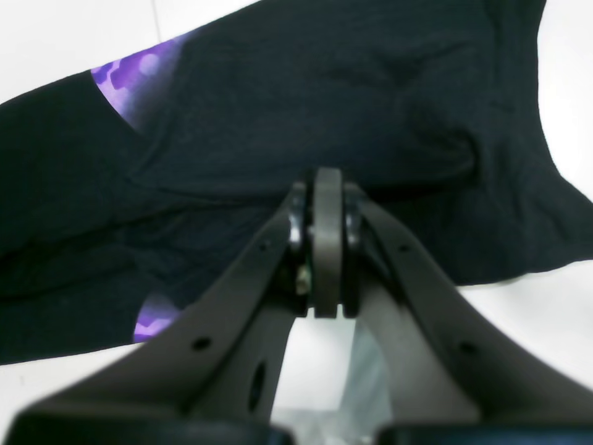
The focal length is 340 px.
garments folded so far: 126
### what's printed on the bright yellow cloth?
the cloth is black, not yellow

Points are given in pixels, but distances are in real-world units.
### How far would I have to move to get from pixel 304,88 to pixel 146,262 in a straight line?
13.2cm

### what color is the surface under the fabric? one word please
white

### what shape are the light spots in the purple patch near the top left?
they look roundish, like soft blurry dots.

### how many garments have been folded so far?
126 garments have been folded so far.

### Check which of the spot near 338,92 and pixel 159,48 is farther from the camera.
pixel 159,48

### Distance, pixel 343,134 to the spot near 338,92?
2.7cm

